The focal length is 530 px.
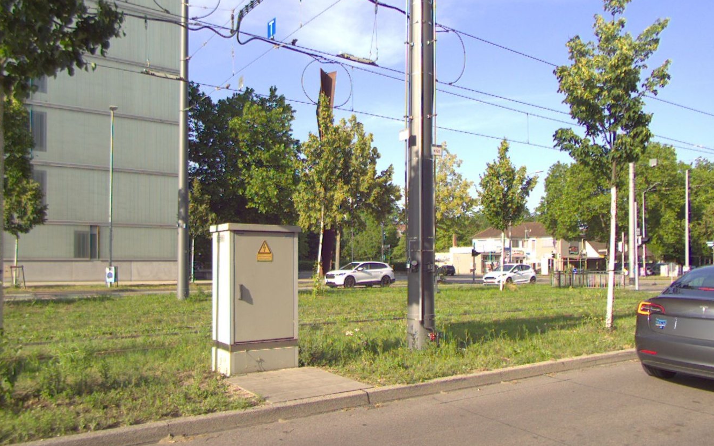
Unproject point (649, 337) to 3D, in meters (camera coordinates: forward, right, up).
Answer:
(6.29, 3.27, -1.25)

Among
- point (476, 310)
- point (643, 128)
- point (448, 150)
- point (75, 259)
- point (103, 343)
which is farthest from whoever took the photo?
point (448, 150)

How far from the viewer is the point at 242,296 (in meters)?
5.90

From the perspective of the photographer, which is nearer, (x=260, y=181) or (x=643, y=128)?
(x=643, y=128)

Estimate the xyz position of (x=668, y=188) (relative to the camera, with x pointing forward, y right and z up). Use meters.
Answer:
(69.66, 37.93, 3.87)

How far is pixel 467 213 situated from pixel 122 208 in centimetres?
2761

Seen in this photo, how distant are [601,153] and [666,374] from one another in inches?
211

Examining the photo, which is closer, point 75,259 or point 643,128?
point 643,128

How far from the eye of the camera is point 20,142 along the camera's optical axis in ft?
42.2

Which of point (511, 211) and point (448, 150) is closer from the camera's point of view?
point (511, 211)

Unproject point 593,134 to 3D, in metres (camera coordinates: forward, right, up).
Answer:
(10.81, 4.49, 1.61)

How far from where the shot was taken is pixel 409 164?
25.4ft

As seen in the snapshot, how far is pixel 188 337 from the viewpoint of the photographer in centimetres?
855

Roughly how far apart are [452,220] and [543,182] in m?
38.6

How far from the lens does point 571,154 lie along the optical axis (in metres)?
10.7

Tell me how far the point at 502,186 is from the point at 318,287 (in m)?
11.6

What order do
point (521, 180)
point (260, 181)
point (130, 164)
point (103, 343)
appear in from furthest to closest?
point (260, 181)
point (130, 164)
point (521, 180)
point (103, 343)

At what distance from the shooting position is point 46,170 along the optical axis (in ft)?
105

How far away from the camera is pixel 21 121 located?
1304 cm

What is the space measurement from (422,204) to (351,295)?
1065 cm

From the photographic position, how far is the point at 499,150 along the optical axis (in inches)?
975

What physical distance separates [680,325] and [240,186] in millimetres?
37085

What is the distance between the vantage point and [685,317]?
6.21 m
